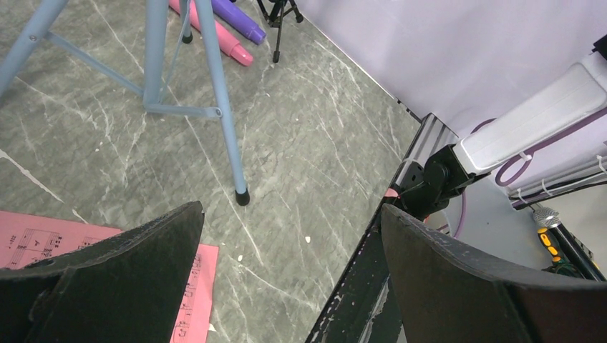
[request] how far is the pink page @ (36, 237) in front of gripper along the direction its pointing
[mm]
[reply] 67 mm
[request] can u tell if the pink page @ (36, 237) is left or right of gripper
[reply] Left
